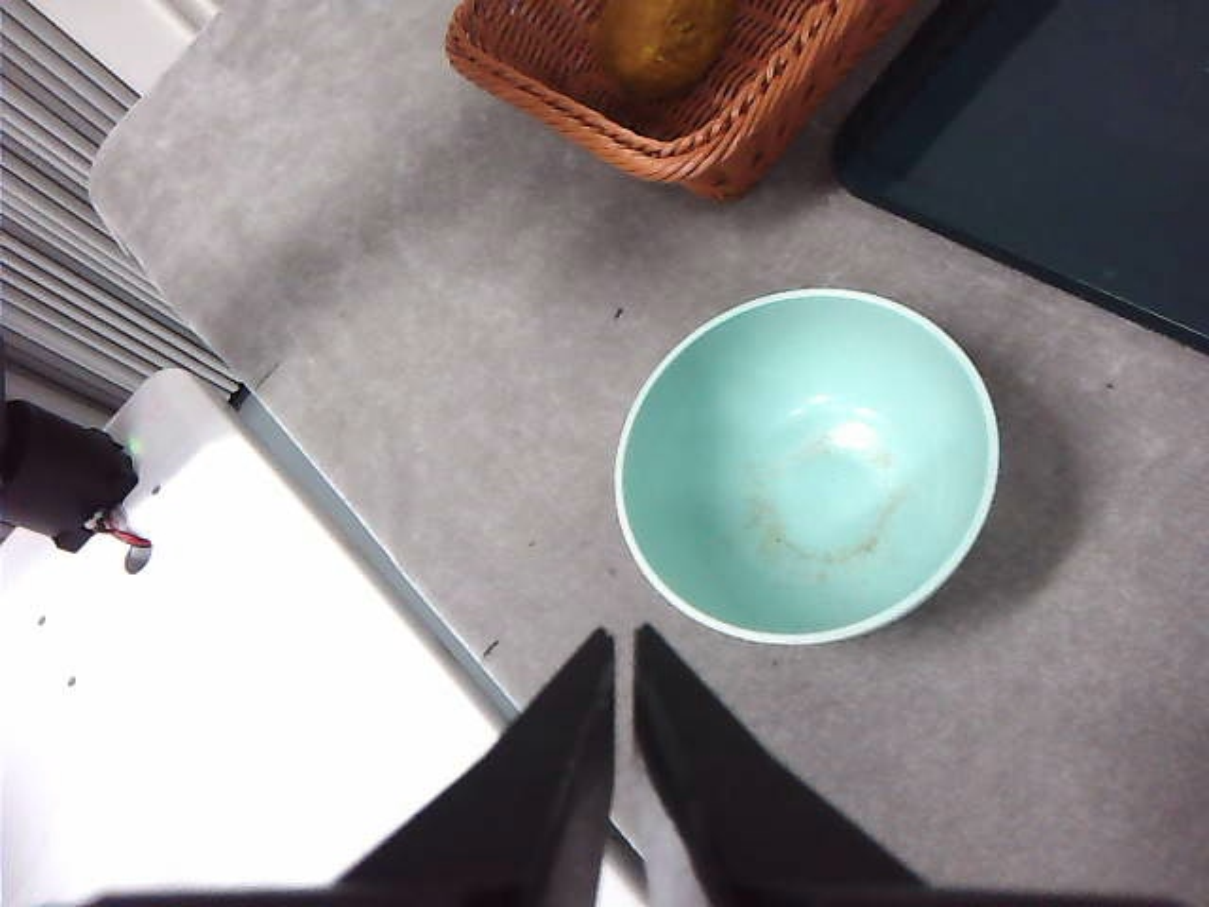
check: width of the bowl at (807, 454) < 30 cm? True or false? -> True.
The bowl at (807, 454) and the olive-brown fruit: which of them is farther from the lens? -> olive-brown fruit
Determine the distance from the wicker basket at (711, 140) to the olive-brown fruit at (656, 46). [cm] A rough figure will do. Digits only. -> 9
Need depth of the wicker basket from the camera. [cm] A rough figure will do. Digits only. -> 32
